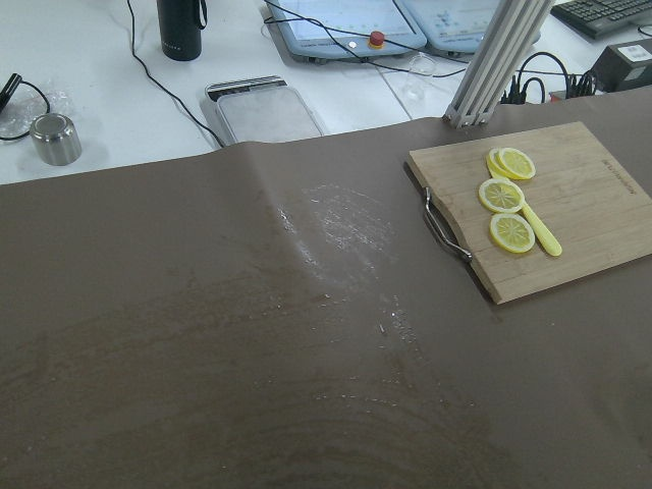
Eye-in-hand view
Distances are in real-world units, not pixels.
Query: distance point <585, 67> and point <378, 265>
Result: 0.882 m
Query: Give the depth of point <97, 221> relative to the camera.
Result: 0.520 m
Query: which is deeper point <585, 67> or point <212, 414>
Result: Point <585, 67>
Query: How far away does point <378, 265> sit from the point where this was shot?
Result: 0.553 m
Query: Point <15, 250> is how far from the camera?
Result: 0.485 m
